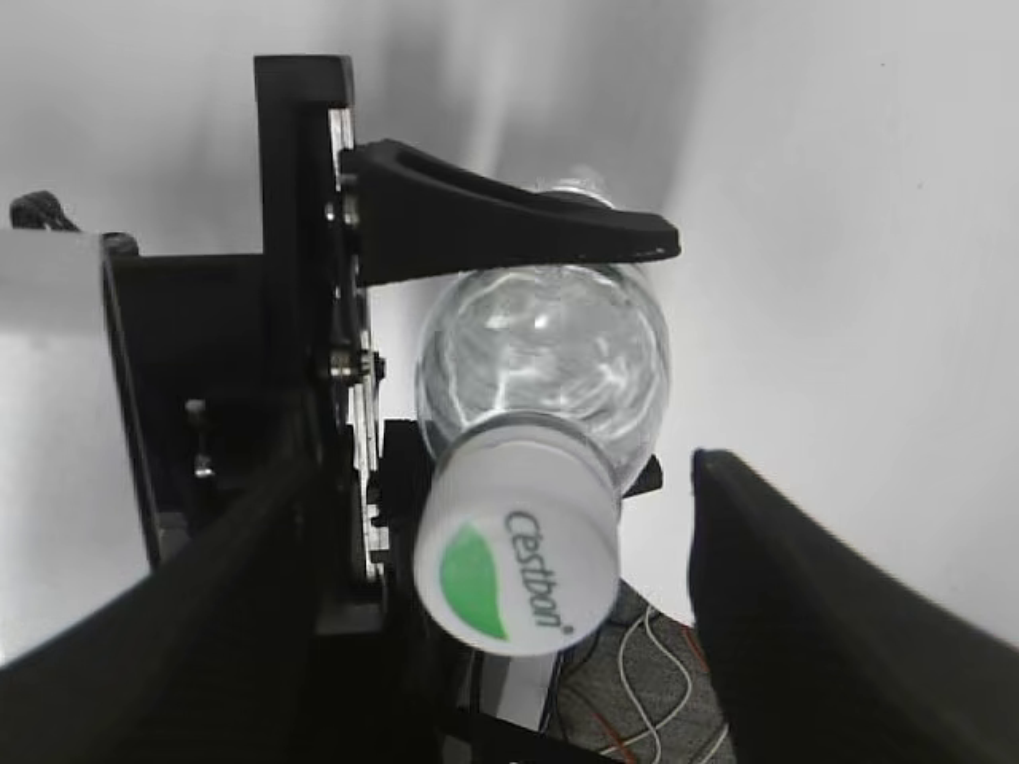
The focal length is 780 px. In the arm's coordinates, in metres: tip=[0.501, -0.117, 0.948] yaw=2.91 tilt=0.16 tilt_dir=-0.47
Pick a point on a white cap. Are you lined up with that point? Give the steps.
White cap: at (518, 537)
Where the gripper would land: (505, 516)
Gap right in the image ≈ 0.003 m
Gap up in the image ≈ 0.004 m
Image right, in the arm's axes = (cos(yaw), sin(yaw)) = (cos(2.91), sin(2.91)) = (-0.973, 0.230)
Image up, in the arm's axes = (-sin(yaw), cos(yaw)) = (-0.230, -0.973)
Move = gap right · image right + gap up · image up = 0.003 · (-0.973, 0.230) + 0.004 · (-0.230, -0.973) = (-0.004, -0.003) m
New position = tip + move = (0.501, -0.117) + (-0.004, -0.003) = (0.497, -0.120) m
Distance to move = √((-0.004)² + (-0.003)²) = 0.005 m
Lined up (within 0.02 m)? 0.005 < 0.02, so yes
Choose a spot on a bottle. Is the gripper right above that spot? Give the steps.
Bottle: at (543, 362)
Where the gripper would land: (505, 516)
Gap right in the image ≈ 0.002 m
Gap up in the image ≈ 0.009 m
Image right, in the arm's axes = (cos(yaw), sin(yaw)) = (cos(2.91), sin(2.91)) = (-0.973, 0.230)
Image up, in the arm's axes = (-sin(yaw), cos(yaw)) = (-0.230, -0.973)
Move = gap right · image right + gap up · image up = 0.002 · (-0.973, 0.230) + 0.009 · (-0.230, -0.973) = (-0.004, -0.008) m
New position = tip + move = (0.501, -0.117) + (-0.004, -0.008) = (0.497, -0.125) m
Distance to move = √((-0.004)² + (-0.008)²) = 0.009 m
Lined up (within 0.02 m)? 0.009 < 0.02, so yes
